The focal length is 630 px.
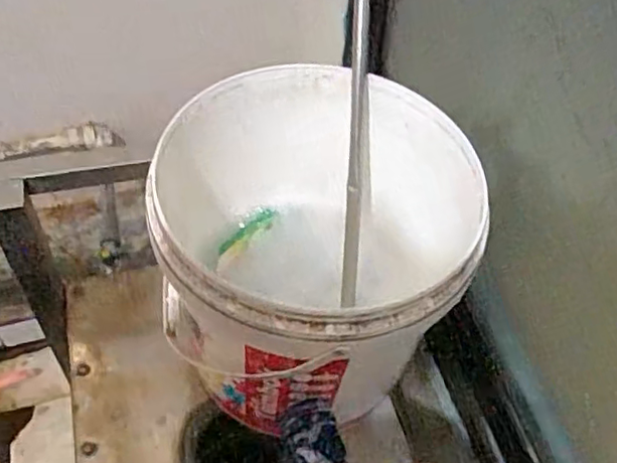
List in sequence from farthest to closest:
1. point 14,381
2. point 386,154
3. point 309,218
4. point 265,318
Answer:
point 14,381 → point 309,218 → point 386,154 → point 265,318

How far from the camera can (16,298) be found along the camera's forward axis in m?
1.343

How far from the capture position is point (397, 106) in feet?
2.172

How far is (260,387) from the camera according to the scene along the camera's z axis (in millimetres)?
617

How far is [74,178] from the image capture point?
0.703 metres

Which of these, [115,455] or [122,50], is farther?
[122,50]

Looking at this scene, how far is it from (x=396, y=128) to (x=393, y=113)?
0.017 metres

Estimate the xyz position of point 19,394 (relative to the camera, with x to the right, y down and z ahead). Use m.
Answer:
(-0.669, 0.376, 1.477)

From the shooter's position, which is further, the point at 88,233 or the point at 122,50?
the point at 88,233

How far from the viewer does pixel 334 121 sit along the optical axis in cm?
74.1

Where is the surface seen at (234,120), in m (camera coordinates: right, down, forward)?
(-0.088, -0.131, 0.745)

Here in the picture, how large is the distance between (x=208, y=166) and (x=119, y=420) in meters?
0.325

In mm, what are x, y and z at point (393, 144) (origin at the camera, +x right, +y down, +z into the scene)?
(93, -95, 690)

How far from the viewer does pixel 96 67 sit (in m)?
0.999

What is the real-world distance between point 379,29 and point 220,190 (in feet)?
1.101

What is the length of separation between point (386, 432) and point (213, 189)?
0.374 metres

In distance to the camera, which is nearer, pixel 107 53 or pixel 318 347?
pixel 318 347

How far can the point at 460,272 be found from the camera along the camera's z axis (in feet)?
1.702

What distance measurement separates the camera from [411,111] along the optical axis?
0.656 metres

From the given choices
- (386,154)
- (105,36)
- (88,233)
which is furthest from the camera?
(88,233)

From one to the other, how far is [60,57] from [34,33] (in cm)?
5.5

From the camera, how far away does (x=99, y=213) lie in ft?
4.105

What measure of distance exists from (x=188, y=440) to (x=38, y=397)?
0.895 meters
